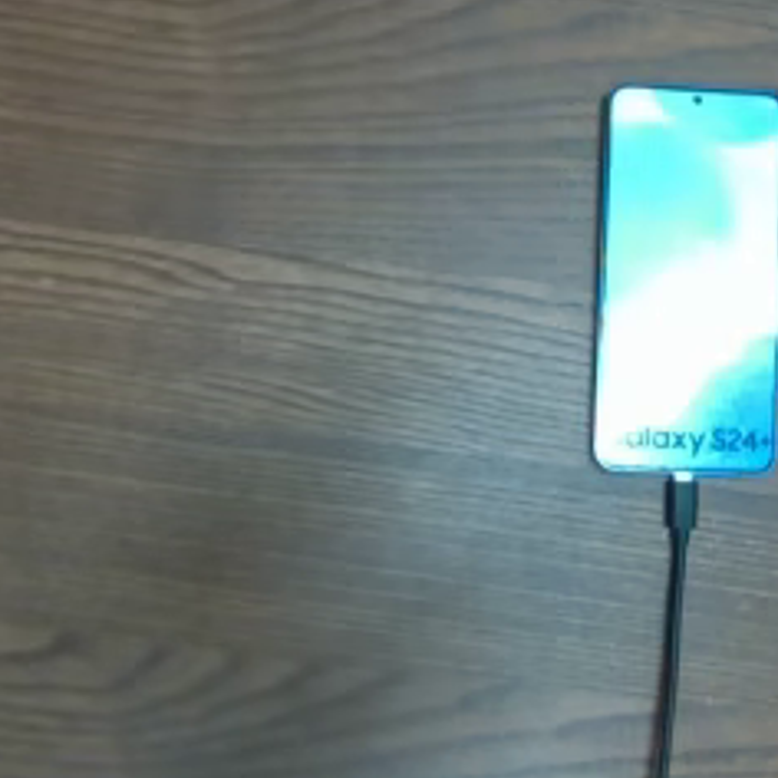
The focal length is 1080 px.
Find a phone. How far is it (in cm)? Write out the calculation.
Location: (697, 140)
Edges: (684, 470), (697, 91)
Size in the image = sqrt((697 - 684)^2 + (470 - 91)^2) = 379 px
Actual size: about 15.5 cm
Distance = focal length * actual size / size in the image = 1080 * 15.5 / 379 = 44.2 cm
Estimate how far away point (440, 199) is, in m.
0.439
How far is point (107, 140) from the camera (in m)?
0.430
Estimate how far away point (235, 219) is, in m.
0.434
